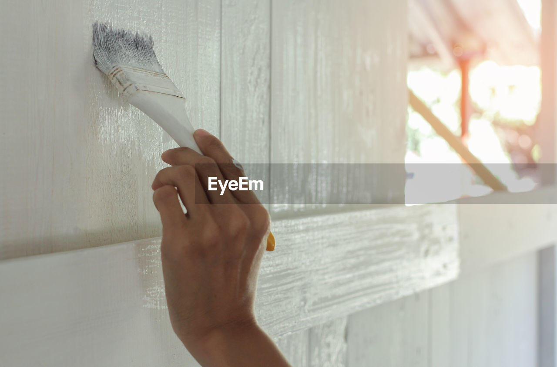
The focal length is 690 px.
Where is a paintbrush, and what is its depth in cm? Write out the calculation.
Position in the image: (145, 83)
Endpoints: (96, 23), (273, 249)
Size in the image = sqrt((273 - 96)^2 + (249 - 23)^2) = 287 px
Actual size: about 18.7 cm
Distance from the camera = focal length * actual size / size in the image = 690 * 18.7 / 287 = 45.0 cm
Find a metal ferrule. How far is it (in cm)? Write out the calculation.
Position in the image: (141, 81)
Endpoints: (107, 74), (183, 95)
Size in the image = sqrt((183 - 107)^2 + (95 - 74)^2) = 79 px
Actual size: about 5.1 cm
Distance from the camera = focal length * actual size / size in the image = 690 * 5.1 / 79 = 44.5 cm
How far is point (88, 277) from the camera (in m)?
0.447
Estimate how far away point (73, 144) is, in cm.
45.8
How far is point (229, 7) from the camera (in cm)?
55.7
